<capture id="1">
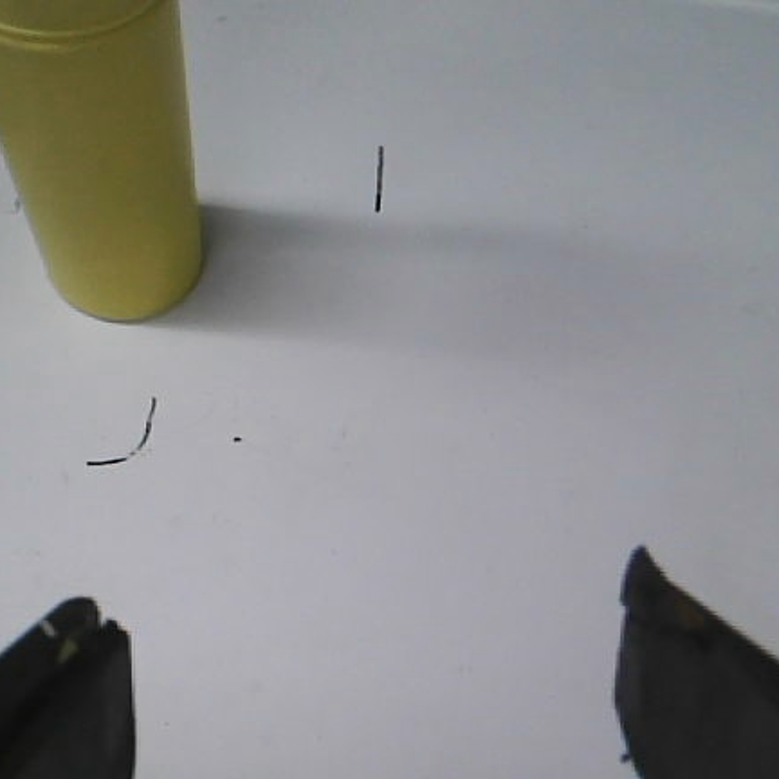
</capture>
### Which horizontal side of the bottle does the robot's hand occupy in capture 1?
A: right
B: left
A

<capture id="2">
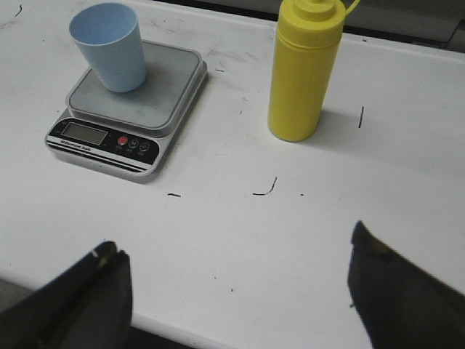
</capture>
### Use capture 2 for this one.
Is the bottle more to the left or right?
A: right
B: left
A

